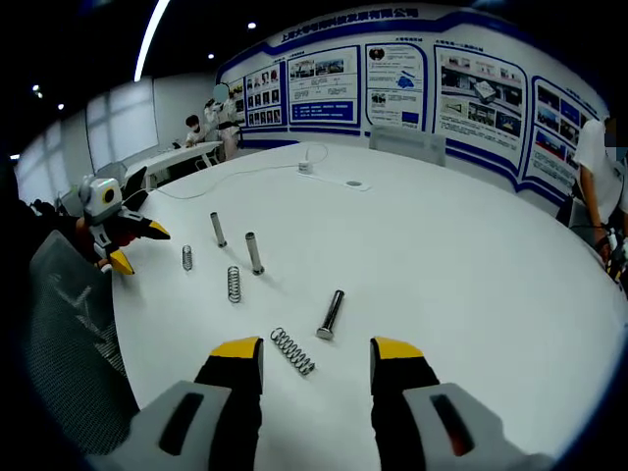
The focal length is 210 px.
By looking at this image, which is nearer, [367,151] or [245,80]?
[367,151]

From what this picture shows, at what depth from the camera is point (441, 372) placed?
0.14m

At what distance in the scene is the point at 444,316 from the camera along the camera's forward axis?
0.19 meters

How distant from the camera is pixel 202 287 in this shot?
23.9 centimetres

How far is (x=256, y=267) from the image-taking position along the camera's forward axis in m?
0.26

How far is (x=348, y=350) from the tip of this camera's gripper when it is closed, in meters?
0.07

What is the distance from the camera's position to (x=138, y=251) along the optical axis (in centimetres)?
30.3

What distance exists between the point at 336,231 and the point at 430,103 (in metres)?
1.98

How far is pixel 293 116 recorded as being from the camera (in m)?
2.55

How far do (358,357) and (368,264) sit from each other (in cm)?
13.4

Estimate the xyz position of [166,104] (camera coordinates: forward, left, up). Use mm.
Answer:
(2684, 3131, 2867)

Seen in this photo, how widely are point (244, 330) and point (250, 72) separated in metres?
4.04

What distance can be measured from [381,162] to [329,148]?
0.35m

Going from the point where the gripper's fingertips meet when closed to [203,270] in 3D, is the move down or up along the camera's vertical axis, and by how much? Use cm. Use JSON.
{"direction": "up", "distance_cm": 2.2}

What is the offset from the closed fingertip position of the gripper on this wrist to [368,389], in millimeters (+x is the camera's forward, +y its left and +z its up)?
(15, -39, -62)

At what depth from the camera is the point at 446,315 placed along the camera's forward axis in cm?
19.5

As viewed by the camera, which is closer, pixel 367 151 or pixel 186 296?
pixel 186 296

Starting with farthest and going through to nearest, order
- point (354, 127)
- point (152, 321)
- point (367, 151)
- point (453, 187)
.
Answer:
point (354, 127)
point (367, 151)
point (453, 187)
point (152, 321)

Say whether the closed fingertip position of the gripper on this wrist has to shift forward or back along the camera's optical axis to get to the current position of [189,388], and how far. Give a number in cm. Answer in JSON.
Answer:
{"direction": "back", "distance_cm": 7.4}

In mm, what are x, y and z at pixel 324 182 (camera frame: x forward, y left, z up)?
(549, -18, 166)

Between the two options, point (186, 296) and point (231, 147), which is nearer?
point (186, 296)

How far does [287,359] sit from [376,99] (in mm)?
2348

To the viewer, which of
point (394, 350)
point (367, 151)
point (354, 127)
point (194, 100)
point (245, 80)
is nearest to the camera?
point (394, 350)

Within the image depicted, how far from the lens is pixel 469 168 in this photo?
4.883 ft

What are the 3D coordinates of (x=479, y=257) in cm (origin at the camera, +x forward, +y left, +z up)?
(27.4, -27.4, -2.5)

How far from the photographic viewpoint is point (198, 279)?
0.25 m

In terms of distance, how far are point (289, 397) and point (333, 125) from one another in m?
2.65
